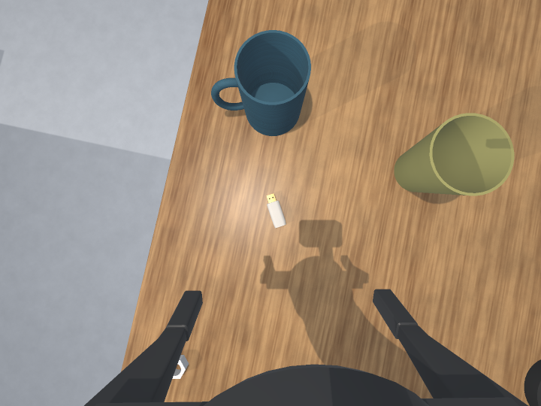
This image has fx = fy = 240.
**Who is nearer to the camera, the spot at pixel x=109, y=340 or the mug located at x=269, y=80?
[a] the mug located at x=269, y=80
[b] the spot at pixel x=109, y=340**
a

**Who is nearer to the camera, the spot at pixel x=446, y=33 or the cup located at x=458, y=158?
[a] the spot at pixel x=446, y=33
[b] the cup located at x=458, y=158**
b

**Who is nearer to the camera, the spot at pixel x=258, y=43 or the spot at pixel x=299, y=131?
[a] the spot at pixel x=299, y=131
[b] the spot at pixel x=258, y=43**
b

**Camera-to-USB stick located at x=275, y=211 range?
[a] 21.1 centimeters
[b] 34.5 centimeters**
b

